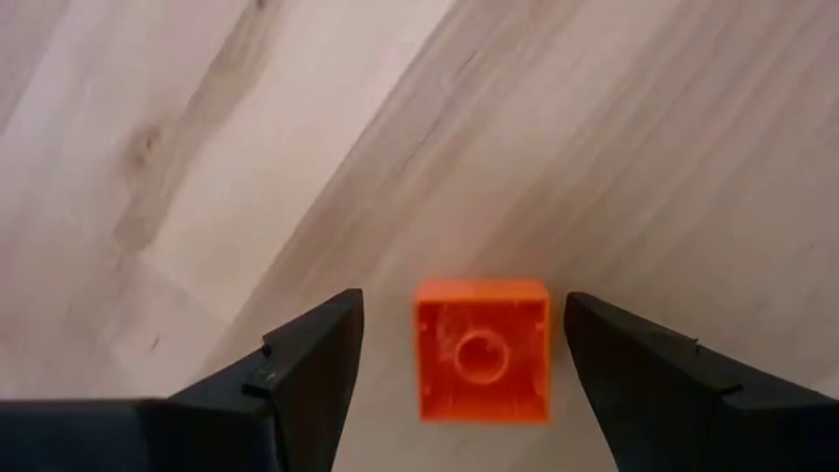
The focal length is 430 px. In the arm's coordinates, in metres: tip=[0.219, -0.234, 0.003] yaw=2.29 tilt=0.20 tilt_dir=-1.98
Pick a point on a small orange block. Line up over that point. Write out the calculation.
Small orange block: at (479, 316)
Spot straight below the gripper: (462, 314)
Error right in the image ≈ 0.004 m
Error up in the image ≈ 0.002 m
Image right, in the arm's axes = (cos(yaw), sin(yaw)) = (cos(2.29), sin(2.29)) = (-0.659, 0.752)
Image up, in the arm's axes = (-sin(yaw), cos(yaw)) = (-0.752, -0.659)
Move = error right × image right + error up × image up = 0.004 × (-0.659, 0.752) + 0.002 × (-0.752, -0.659) = (-0.004, 0.002) m
Goal = tip + move = (0.219, -0.234) + (-0.004, 0.002) = (0.215, -0.232) m
Distance to move = √((-0.004)² + 0.002²) = 0.004 m
Lined up already (within 0.02 m)? 0.004 < 0.02, so yes
